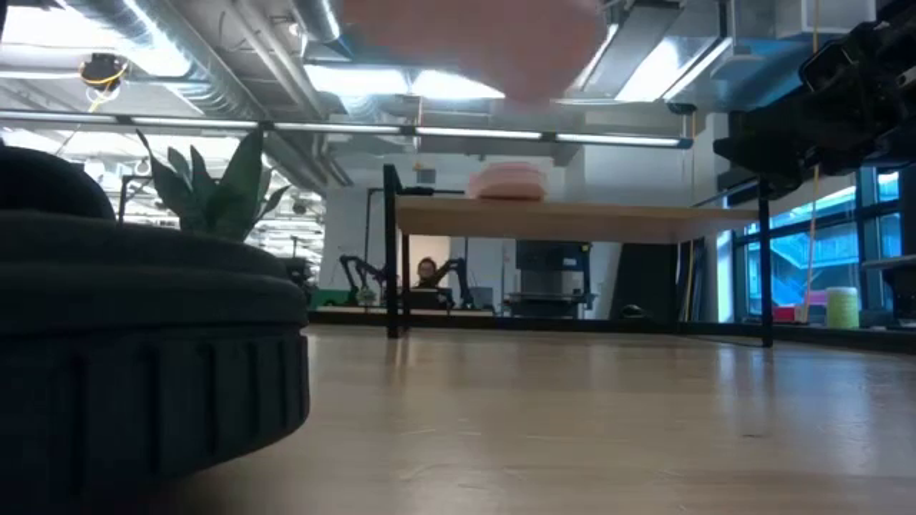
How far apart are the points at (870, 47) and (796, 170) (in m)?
0.11
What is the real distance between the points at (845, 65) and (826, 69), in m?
0.02
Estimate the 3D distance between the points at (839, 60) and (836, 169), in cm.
8.8
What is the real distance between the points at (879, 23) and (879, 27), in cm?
0.4
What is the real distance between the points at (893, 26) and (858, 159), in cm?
10.1
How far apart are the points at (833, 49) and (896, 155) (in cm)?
9.9
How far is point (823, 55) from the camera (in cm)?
39.4
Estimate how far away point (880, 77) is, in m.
0.36
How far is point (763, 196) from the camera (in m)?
0.45
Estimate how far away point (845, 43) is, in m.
0.37
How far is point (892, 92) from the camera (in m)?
0.32
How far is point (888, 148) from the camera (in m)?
0.35
